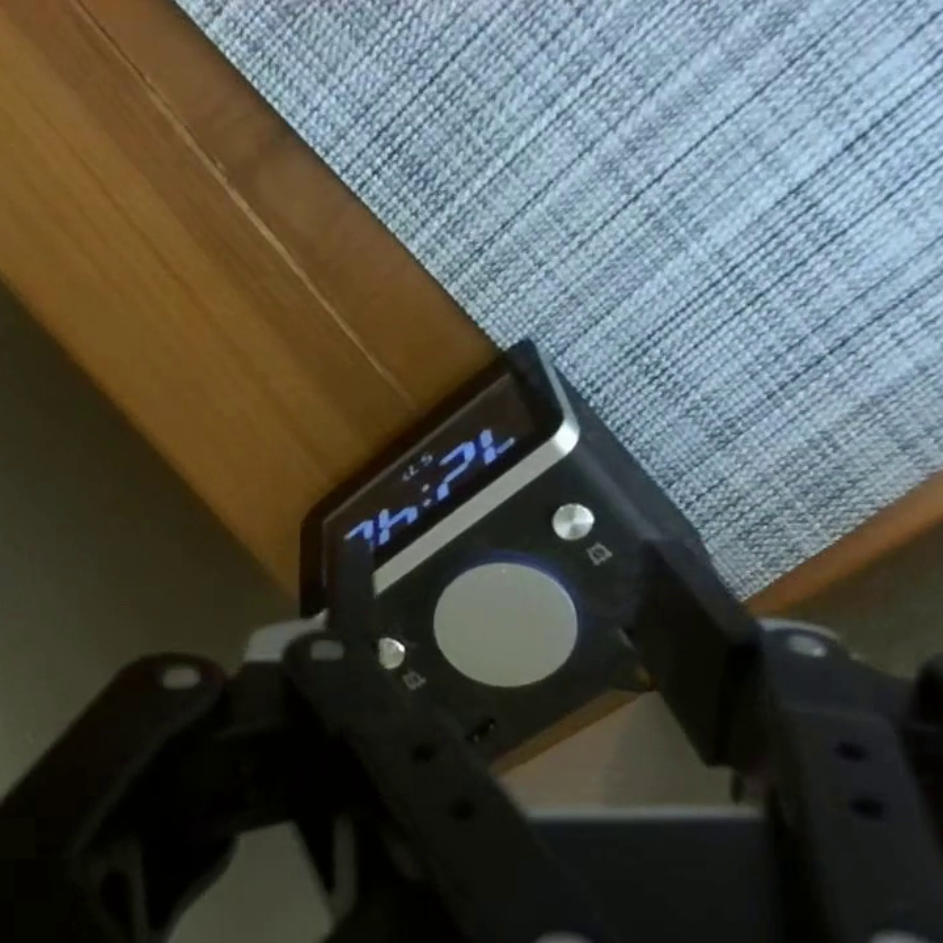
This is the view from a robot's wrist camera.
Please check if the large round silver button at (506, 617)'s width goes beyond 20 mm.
Yep.
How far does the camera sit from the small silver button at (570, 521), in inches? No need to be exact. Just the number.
10
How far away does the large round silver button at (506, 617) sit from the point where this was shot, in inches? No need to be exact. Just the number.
10
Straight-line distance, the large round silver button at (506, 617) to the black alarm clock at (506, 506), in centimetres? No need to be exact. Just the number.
3
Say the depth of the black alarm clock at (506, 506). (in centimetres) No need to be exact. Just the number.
25
